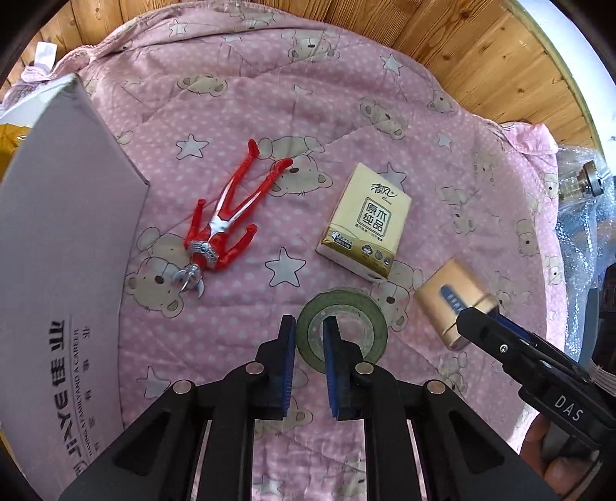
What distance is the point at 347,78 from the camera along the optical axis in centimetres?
19.6

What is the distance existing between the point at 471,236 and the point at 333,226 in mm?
176

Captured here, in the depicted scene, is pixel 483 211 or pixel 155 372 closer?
pixel 155 372

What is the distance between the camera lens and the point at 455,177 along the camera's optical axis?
22.2 cm

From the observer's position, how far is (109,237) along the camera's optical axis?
0.11 metres

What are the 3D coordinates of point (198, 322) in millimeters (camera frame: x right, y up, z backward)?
(-74, -42, -144)

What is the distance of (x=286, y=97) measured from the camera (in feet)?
0.58

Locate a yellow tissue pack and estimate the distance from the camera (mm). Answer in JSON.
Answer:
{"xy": [366, 220], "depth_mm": 156}

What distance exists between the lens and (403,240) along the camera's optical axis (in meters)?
0.19

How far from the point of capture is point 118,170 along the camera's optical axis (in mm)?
99

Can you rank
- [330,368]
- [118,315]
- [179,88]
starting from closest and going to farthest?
[330,368]
[118,315]
[179,88]

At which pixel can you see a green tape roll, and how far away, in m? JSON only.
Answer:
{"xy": [347, 308], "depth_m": 0.138}

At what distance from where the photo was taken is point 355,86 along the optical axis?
20.3 centimetres

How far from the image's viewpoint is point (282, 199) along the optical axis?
171 mm

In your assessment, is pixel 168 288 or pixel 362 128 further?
pixel 362 128

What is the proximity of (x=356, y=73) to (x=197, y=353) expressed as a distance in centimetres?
29.8

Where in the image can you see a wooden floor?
(481, 46)

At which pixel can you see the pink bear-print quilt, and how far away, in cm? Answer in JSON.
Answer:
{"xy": [347, 96], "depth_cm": 19.7}

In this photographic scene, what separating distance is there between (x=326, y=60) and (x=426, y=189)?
17.1cm

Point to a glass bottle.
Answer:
[578,181]

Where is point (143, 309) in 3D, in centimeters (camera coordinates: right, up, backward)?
(-11.7, -3.4, -13.6)

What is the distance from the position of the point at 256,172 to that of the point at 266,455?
222mm

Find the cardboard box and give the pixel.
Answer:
(66,231)
